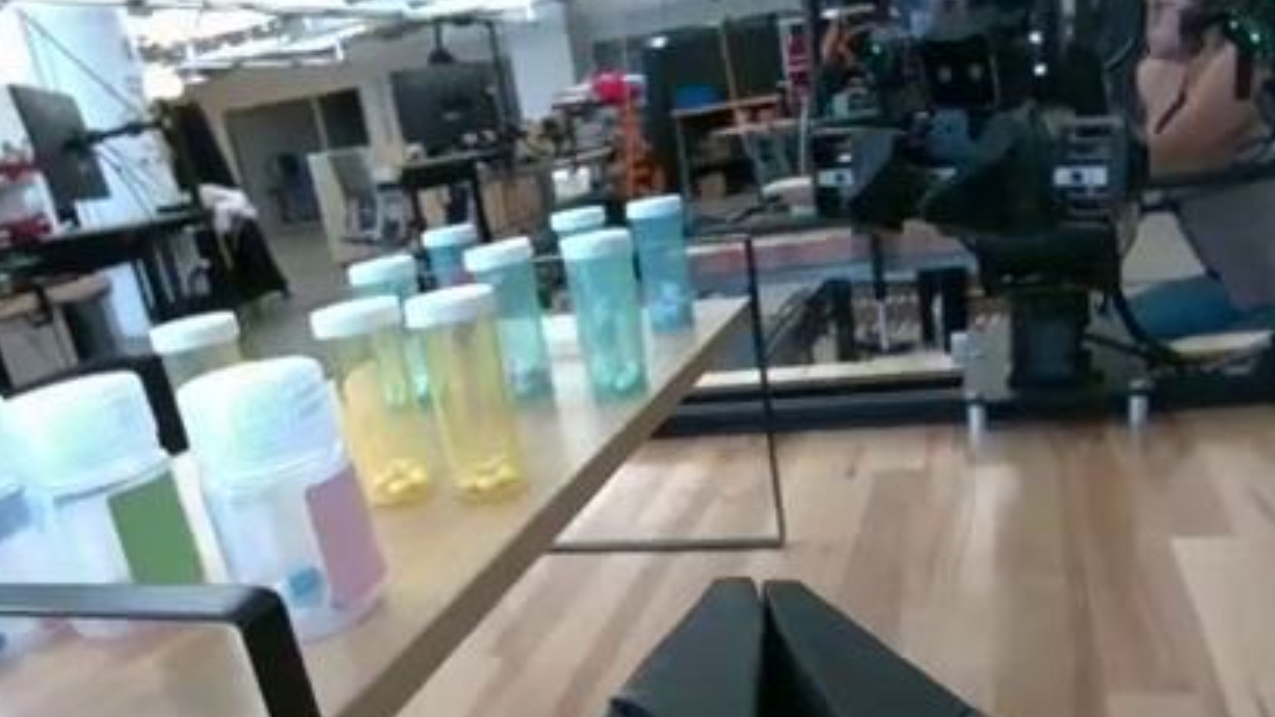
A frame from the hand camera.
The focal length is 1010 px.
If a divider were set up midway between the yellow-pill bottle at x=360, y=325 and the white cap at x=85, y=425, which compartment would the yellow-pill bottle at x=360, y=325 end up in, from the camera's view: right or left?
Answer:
right
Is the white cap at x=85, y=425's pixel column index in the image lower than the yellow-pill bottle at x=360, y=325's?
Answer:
yes
